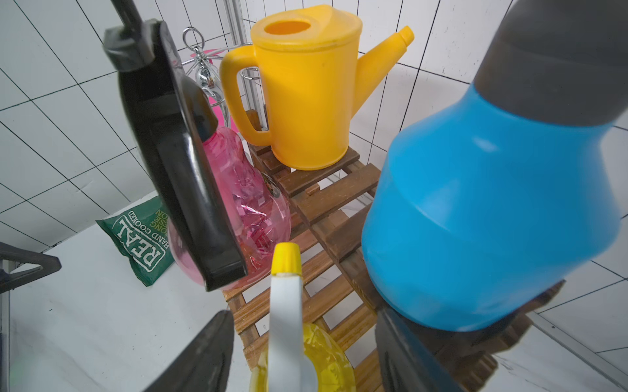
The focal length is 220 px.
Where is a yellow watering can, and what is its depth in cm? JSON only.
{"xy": [306, 94], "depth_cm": 18.9}
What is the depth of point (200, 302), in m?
0.433
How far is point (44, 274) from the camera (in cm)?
23.3
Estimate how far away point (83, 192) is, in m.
0.576
